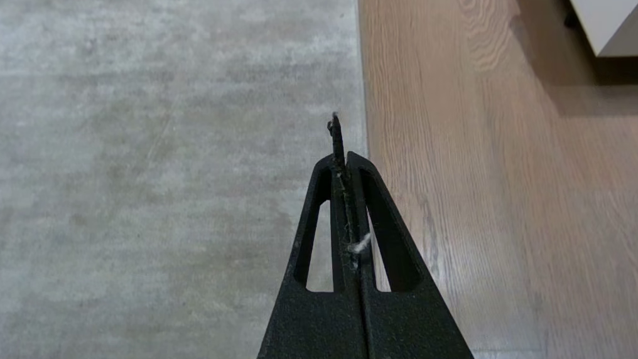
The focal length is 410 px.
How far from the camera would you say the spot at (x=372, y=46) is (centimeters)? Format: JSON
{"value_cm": 101.0}

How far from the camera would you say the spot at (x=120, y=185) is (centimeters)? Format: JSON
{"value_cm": 82.4}

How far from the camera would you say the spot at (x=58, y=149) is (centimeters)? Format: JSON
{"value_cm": 86.8}

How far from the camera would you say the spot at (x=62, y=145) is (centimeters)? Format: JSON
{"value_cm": 87.2}

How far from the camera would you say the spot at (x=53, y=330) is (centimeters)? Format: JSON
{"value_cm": 69.4}

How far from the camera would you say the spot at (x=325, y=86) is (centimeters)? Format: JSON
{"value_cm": 94.2}

